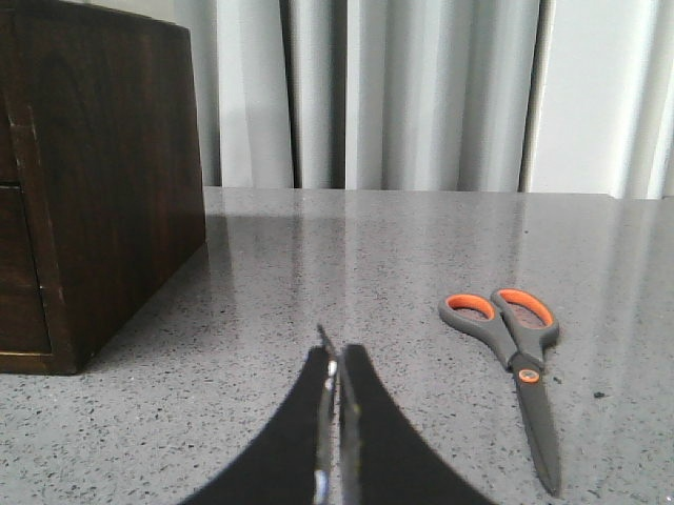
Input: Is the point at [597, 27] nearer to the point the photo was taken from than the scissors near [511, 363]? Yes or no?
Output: no
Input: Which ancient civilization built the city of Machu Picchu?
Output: Machu Picchu was built by the Inca civilization.
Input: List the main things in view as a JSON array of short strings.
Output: ["scissors with grey and orange handles", "dark brown wooden box or cabinet", "speckled grey countertop", "white panels or curtain with vertical folds", "dark gripper fingers"]
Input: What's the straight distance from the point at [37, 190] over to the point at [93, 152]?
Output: Looks like 5.2 cm.
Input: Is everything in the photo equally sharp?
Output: No, most of the scene is fairly clear, but the dark shape at the bottom centre is blurry.
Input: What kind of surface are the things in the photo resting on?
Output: They are resting on a flat, speckled grey surface that looks like a stone countertop.
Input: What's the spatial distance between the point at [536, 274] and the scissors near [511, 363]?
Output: The distance is about 16.7 cm.
